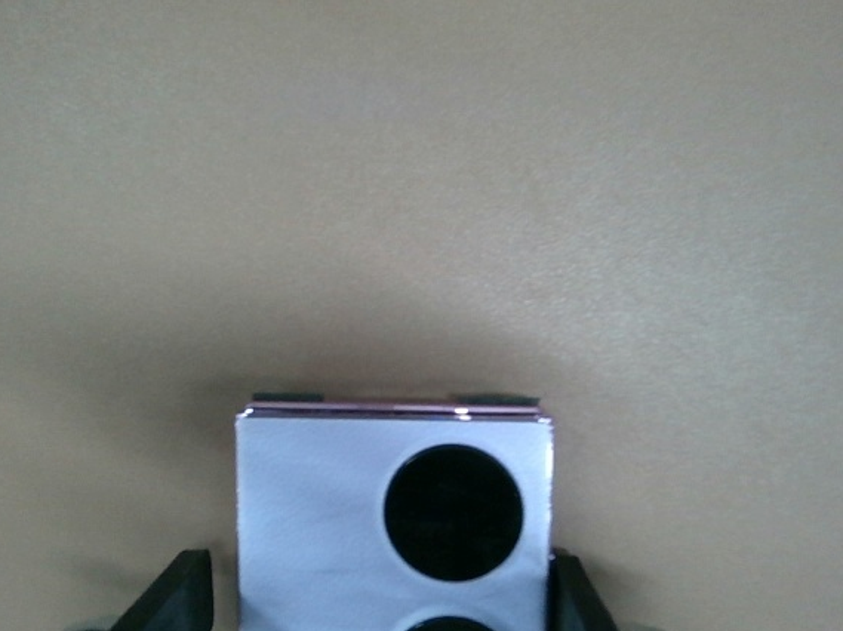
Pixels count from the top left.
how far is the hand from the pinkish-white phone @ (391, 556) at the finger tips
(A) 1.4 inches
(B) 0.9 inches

(A)

